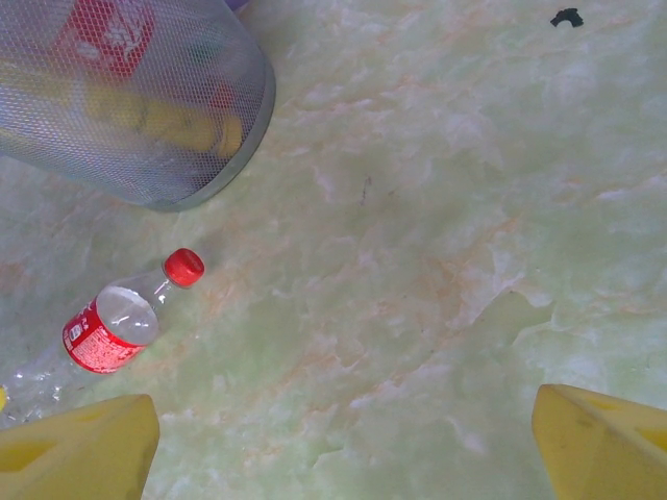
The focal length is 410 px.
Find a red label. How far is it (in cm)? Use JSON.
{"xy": [91, 344], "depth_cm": 33.3}
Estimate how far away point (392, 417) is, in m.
0.262
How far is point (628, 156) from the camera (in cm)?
24.5
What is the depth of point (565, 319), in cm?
23.5
